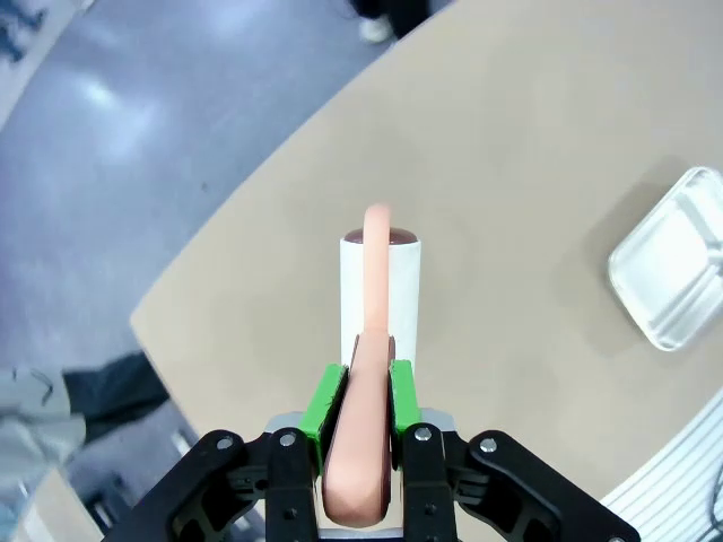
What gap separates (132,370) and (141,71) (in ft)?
4.83

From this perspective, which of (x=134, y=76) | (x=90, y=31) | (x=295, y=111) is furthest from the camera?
(x=90, y=31)

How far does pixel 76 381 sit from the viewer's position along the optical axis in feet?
3.38

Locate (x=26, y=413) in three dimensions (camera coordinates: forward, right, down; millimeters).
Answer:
(794, -897, 366)

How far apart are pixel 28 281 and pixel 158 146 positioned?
4.208 feet

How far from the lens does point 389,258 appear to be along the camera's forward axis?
0.21m

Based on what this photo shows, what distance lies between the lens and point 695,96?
36.2cm

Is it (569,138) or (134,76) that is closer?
(569,138)

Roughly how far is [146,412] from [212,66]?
145.3cm

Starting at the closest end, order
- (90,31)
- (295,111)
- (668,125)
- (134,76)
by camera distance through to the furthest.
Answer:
(668,125) < (295,111) < (134,76) < (90,31)

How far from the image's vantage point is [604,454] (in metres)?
0.39

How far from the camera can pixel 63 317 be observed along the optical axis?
1799 millimetres

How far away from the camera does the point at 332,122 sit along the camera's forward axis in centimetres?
48.2

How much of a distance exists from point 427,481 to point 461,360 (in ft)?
1.18

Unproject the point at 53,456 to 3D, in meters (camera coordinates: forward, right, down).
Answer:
(0.845, -0.867, 0.507)

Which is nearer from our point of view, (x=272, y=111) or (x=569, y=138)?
(x=569, y=138)

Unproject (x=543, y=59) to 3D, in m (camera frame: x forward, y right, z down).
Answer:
(0.416, 0.223, -0.265)

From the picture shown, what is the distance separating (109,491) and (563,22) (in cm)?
255.2

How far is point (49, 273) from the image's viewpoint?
1834 millimetres

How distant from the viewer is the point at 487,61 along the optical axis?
17.12 inches

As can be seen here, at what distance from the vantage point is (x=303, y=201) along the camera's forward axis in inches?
19.26

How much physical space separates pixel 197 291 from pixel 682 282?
613 millimetres

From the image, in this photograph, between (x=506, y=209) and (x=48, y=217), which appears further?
(x=48, y=217)
